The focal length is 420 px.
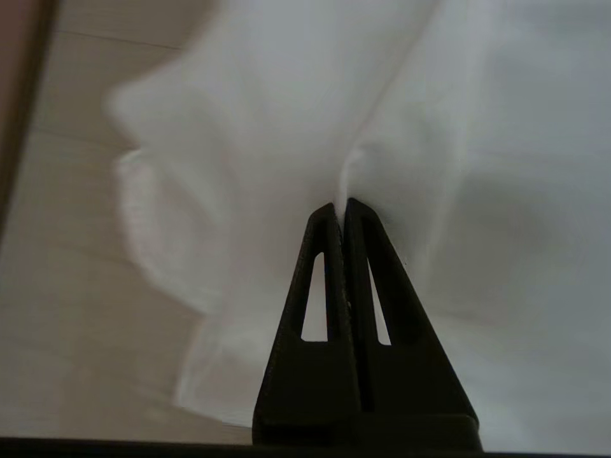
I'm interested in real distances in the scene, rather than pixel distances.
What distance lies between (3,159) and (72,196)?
155 millimetres

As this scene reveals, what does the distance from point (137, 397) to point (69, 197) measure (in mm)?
383

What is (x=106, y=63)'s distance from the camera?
2.413ft

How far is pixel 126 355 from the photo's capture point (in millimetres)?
750

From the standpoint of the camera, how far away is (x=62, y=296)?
768 millimetres

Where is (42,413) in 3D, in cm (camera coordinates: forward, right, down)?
(78.1, -50.2, 35.4)

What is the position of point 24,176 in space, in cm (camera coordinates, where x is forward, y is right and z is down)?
(75.7, -51.6, -9.7)

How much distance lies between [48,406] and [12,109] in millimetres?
562

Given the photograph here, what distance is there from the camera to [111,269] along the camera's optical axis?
747mm

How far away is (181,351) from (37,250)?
0.33m

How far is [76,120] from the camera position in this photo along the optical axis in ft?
2.43

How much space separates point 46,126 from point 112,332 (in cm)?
39.4

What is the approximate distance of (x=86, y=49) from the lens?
2.437ft

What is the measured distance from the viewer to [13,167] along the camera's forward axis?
30.00 inches

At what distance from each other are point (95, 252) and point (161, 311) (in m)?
0.16

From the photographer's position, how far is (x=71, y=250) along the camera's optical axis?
756mm

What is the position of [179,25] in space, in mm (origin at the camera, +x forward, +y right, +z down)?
(721, -219, -355)

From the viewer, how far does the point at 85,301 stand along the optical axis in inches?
29.99
